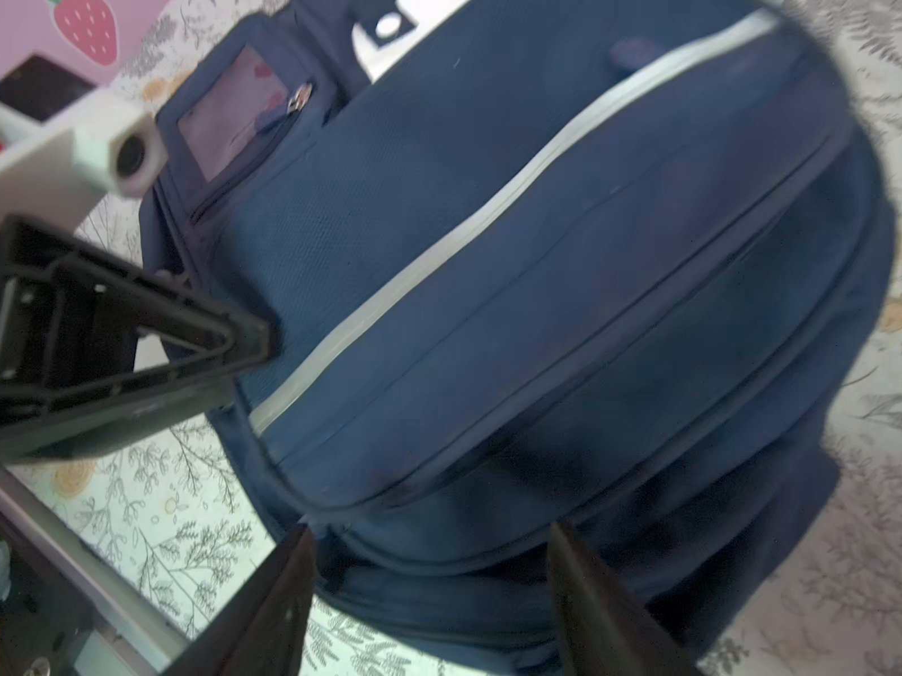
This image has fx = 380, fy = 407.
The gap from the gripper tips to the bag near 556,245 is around 4 inches.
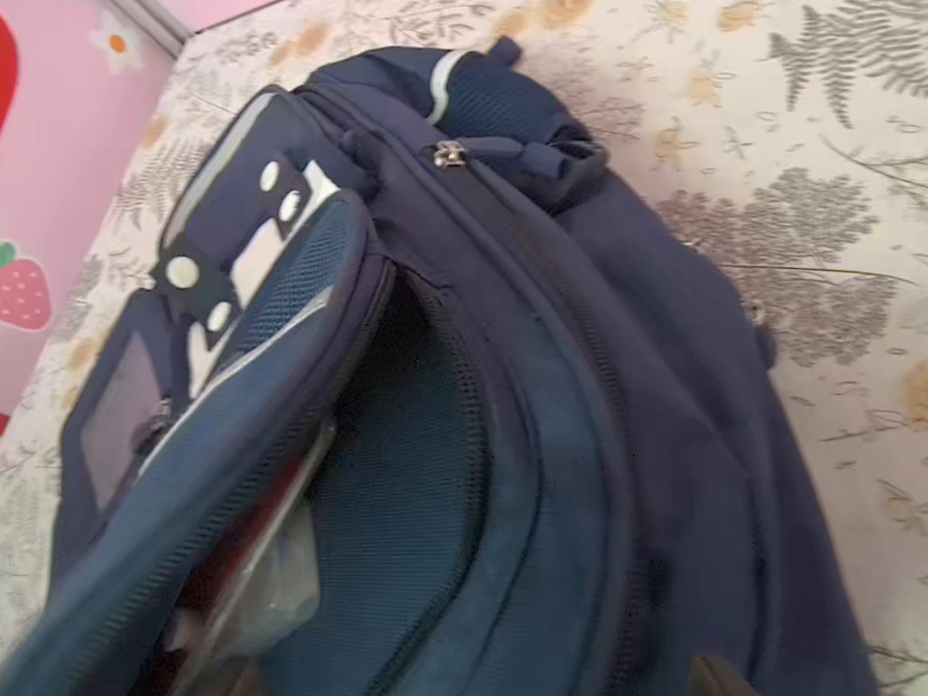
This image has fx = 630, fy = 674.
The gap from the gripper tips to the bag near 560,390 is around 4 inches.
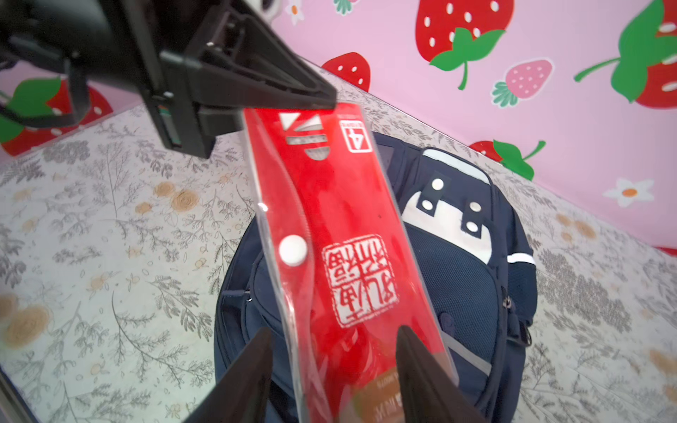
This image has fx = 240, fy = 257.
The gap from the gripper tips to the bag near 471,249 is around 10 inches.
